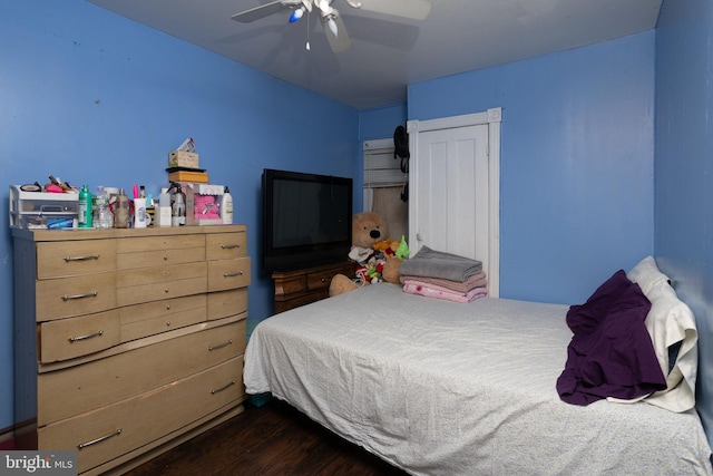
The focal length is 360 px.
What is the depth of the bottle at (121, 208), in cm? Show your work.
Endpoints: (121, 188), (121, 228)
Physical span ≈ 20.1 cm
Apparent span = 228 − 188 = 40 px
Depth = focal length × physical span ÷ apparent span = 360 × 20.1 ÷ 40 = 180.9 cm
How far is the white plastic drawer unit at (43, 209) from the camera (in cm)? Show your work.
Endpoints: (8, 206), (77, 209)
Physical span ≈ 32.7 cm
Apparent span = √((77 − 8)² + (209 − 206)²) = 69 px
Depth = focal length × physical span ÷ apparent span = 360 × 32.7 ÷ 69 = 170.6 cm
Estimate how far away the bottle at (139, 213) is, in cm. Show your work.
Endpoints: (140, 198), (140, 228)
Physical span ≈ 15.7 cm
Apparent span = 228 − 198 = 30 px
Depth = focal length × physical span ÷ apparent span = 360 × 15.7 ÷ 30 = 188.4 cm
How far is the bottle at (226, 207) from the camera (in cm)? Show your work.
Endpoints: (227, 186), (227, 224)
Physical span ≈ 25.2 cm
Apparent span = 224 − 186 = 38 px
Depth = focal length × physical span ÷ apparent span = 360 × 25.2 ÷ 38 = 238.7 cm
